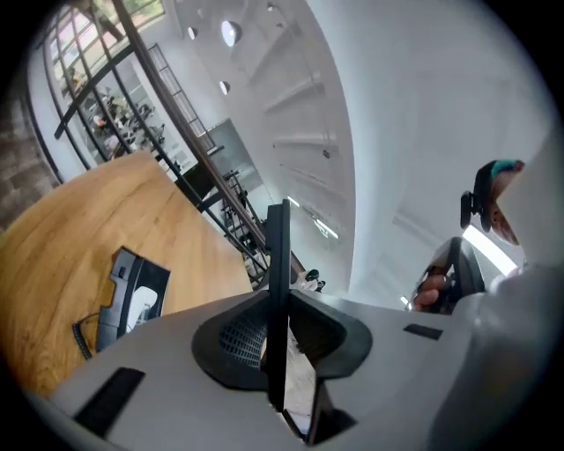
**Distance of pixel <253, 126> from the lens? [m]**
5.24

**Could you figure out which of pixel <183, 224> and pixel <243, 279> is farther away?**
pixel <243, 279>

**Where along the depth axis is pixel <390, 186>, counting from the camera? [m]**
1.78

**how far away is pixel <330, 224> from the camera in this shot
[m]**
5.08

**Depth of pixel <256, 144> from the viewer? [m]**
5.81

